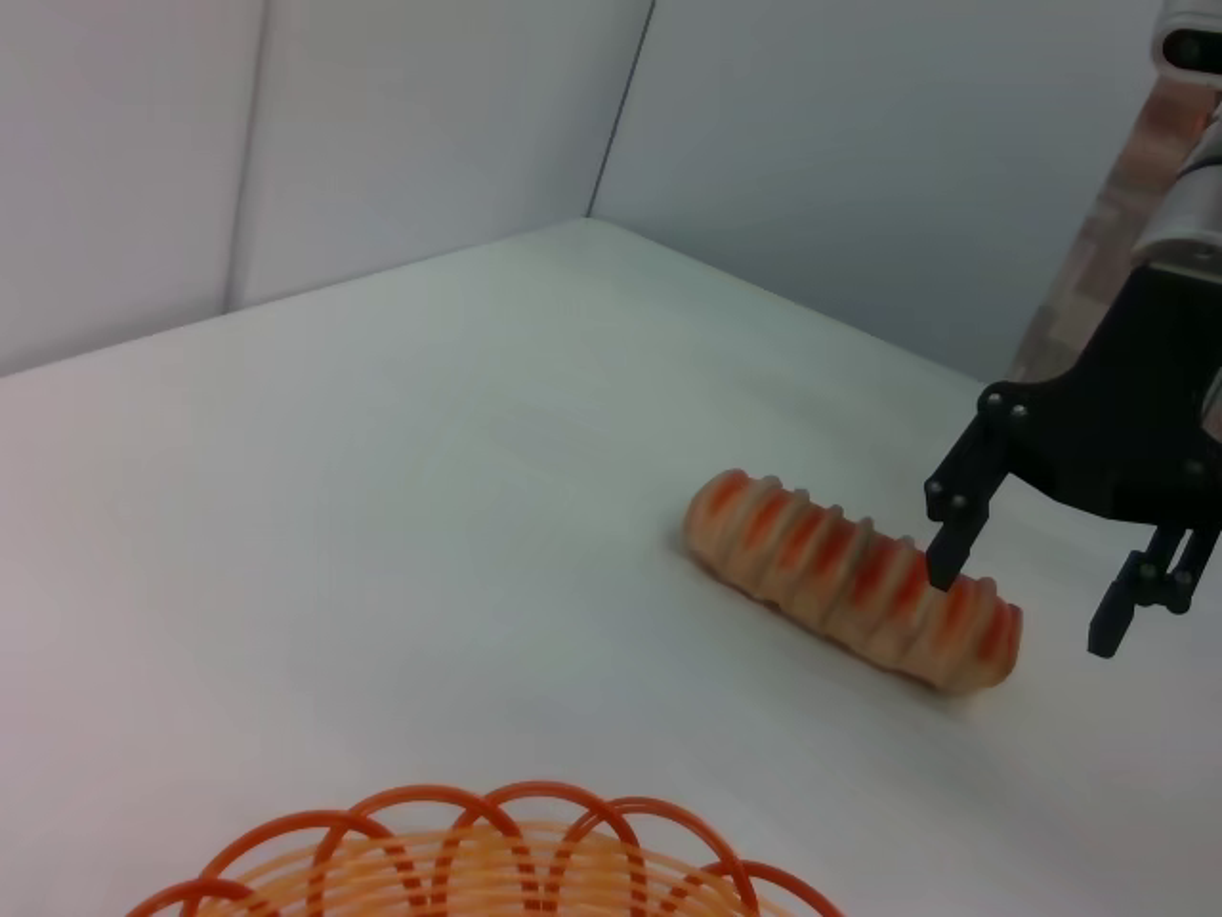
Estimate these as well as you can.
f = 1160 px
To grasp the bread, the gripper must open about 4.8 centimetres.
In the real world, the longest dimension of the bread is about 13.9 centimetres.
